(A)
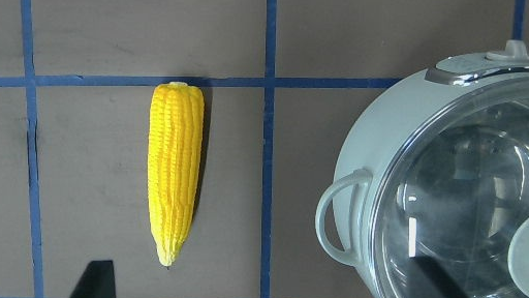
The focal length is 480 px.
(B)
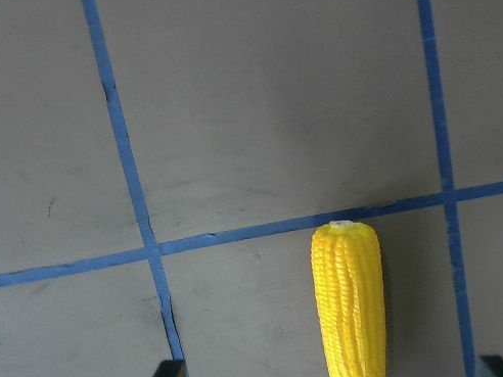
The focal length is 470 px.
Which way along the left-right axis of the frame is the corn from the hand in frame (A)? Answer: left
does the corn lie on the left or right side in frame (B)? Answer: right
